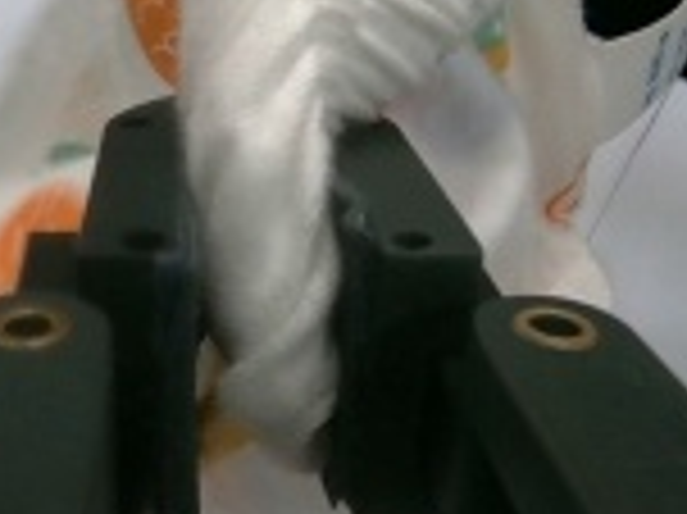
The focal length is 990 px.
Point (557, 457) lies at a distance from the garment at pixel (343, 29) of about 0.055 metres.
The scene depth at the garment at pixel (343, 29) is 0.105 metres.
Given point (11, 325) and point (657, 229), the farther one from the lens is point (657, 229).
The distance separating point (11, 325) and point (657, 229) is roughly 0.405 metres.
From where the picture was taken, point (311, 220) is about 0.095 metres away.
Point (625, 370) has a depth from the camera of 0.077 metres.
From the lens, point (207, 206) is about 0.097 metres away.
The depth of point (252, 11) is 0.103 metres.
